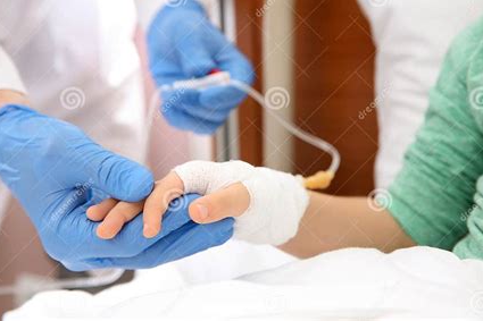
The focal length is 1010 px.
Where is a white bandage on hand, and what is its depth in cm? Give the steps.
Position in the image: (264, 197)
Edges: (178, 166), (299, 220)
Apparent span = sqrt((299 - 178)**2 + (220 - 166)**2) = 133 px
Physical span ~ 8.2 cm
Depth = focal length * physical span / apparent span = 1010 * 8.2 / 133 = 62.3 cm
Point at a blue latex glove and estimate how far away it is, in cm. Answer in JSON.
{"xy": [74, 187], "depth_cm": 64.2}
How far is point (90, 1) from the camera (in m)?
0.931
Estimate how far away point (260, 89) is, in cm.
94.7
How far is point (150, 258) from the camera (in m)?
0.624
